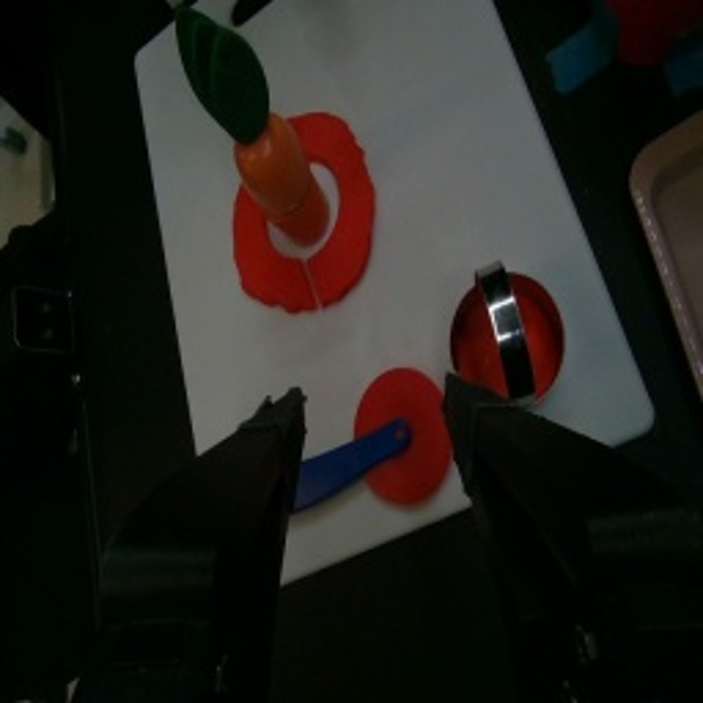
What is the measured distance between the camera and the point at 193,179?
36.0 centimetres

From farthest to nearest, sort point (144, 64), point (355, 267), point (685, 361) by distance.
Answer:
point (144, 64) > point (355, 267) > point (685, 361)

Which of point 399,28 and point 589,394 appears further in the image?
point 399,28

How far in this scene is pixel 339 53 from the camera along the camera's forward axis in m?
0.33

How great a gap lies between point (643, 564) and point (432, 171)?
0.24 metres

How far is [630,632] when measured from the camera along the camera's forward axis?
0.07m

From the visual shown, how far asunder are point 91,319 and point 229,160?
0.17 meters

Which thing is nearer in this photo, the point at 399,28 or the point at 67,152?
the point at 399,28

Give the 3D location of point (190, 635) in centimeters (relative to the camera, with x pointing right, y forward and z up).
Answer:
(-2.6, 6.9, -3.4)

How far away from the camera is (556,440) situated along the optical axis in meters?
0.10

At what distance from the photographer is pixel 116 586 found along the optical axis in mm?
70

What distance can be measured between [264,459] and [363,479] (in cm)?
18.0

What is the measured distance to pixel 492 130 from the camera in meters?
0.28

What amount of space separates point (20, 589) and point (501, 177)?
1.510 feet

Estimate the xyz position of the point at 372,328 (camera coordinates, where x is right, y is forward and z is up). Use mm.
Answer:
(14, 284, 12)

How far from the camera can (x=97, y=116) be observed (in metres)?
0.42

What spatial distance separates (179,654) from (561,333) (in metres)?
0.20

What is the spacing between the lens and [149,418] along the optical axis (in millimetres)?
341

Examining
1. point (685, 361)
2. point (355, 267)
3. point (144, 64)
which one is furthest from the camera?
point (144, 64)

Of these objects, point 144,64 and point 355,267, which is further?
point 144,64

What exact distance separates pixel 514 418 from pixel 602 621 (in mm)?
44

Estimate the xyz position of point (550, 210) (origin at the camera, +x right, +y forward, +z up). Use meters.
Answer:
(0.119, 0.255, 0.064)

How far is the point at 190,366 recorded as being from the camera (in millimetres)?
334
